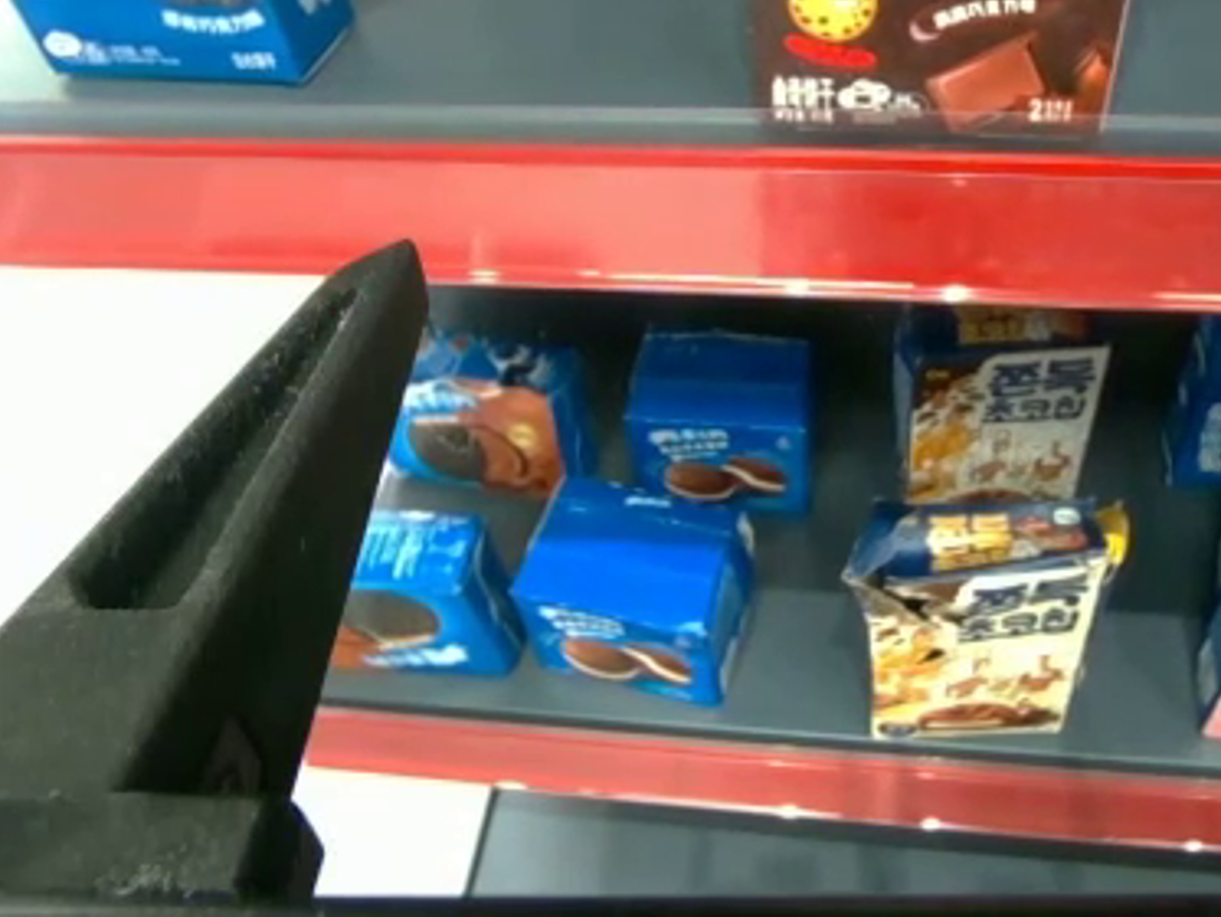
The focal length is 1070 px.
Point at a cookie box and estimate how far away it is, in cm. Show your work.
Pixel: (636, 584)
Edge pixels: (613, 681), (654, 496)
Span in the image = sqrt((654 - 613)^2 + (681 - 496)^2) = 189 px
Physical span ≈ 10.2 cm
Depth = focal length * physical span / span in the image = 1070 * 10.2 / 189 = 57.7 cm
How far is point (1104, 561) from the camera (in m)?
0.470
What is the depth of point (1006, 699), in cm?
53.4
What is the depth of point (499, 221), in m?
0.300
